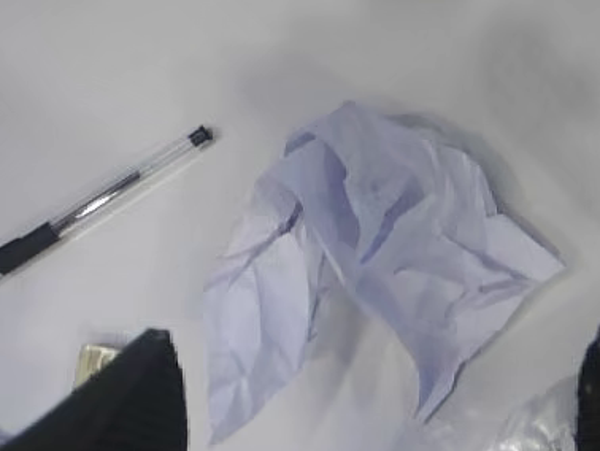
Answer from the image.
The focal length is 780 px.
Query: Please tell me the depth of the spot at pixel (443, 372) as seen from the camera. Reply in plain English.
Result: In this image, the depth of the spot at pixel (443, 372) is roughly 0.338 metres.
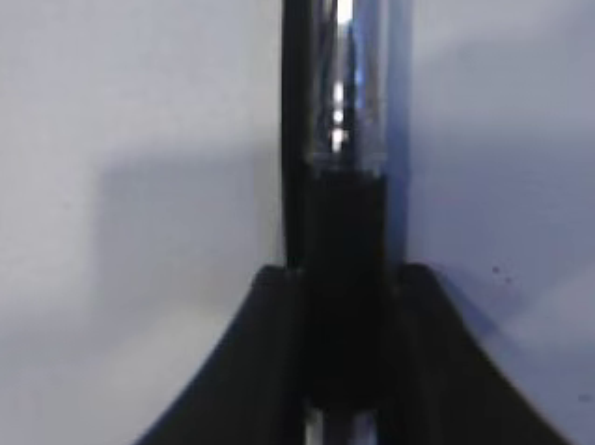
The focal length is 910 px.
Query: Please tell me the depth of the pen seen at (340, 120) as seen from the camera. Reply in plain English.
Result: In this image, the depth of the pen seen at (340, 120) is roughly 0.111 metres.
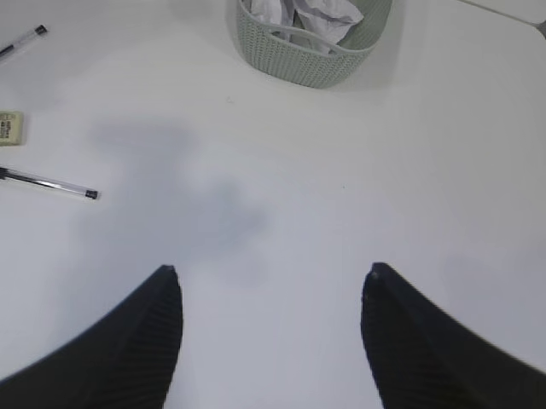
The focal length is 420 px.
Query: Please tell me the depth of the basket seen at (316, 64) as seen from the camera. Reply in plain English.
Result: In this image, the depth of the basket seen at (316, 64) is roughly 0.425 metres.
